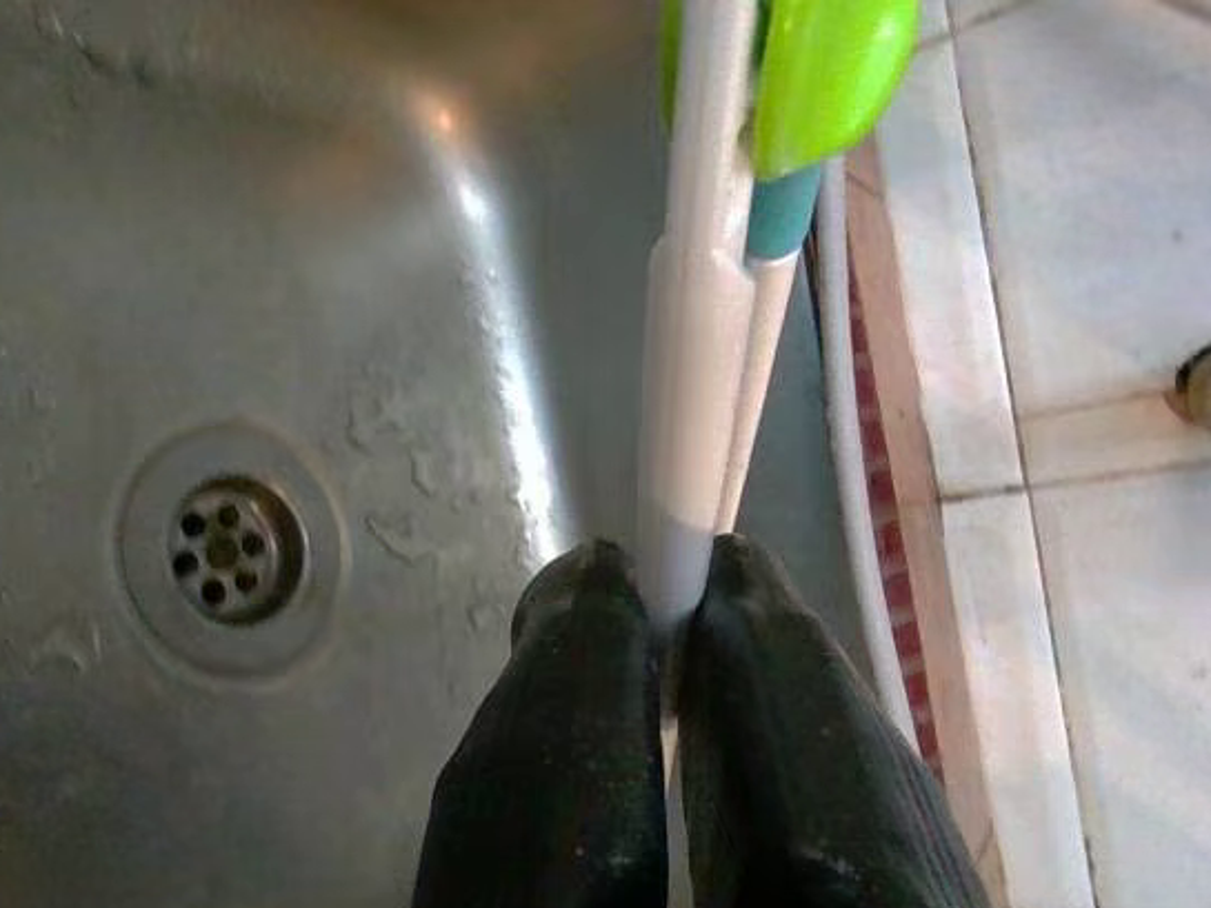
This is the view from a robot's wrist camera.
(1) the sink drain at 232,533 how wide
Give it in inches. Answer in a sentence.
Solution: The true width of the sink drain at 232,533 is 3.3 in.
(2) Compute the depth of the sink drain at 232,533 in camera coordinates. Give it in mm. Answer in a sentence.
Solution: The sink drain at 232,533 sits 302 mm from the camera.
